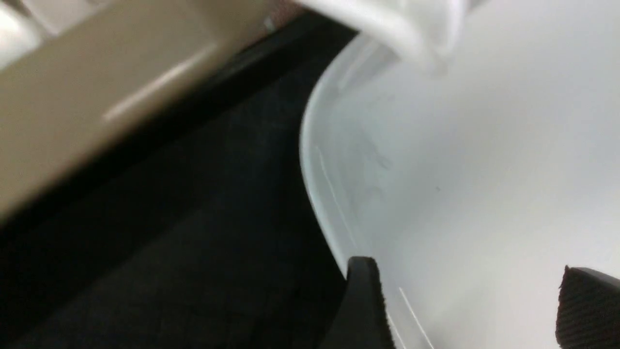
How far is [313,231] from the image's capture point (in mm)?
141

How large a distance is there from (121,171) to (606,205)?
179mm

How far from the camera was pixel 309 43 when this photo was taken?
0.454ft

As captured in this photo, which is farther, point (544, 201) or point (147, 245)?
point (544, 201)

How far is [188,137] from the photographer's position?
5.17 inches

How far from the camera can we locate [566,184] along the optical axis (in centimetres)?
17.0

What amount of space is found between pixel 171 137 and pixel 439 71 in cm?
9.3

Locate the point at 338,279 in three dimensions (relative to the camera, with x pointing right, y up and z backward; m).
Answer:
(0.009, -0.033, -0.142)

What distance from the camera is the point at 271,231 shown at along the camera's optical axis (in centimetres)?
13.7

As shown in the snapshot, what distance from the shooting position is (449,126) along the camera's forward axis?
0.154 metres

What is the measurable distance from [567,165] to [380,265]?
0.087m

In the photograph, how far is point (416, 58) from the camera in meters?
0.148

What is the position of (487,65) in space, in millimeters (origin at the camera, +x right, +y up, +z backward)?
(64, 42, -161)

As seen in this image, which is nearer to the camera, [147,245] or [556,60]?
[147,245]

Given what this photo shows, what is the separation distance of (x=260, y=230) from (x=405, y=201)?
0.050 meters

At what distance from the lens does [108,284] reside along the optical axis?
0.123 meters

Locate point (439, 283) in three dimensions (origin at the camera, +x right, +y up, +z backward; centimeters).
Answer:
(4.4, -3.6, -15.3)

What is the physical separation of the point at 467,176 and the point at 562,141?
0.151 feet

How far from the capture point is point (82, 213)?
0.122 m

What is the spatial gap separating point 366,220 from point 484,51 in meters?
0.077
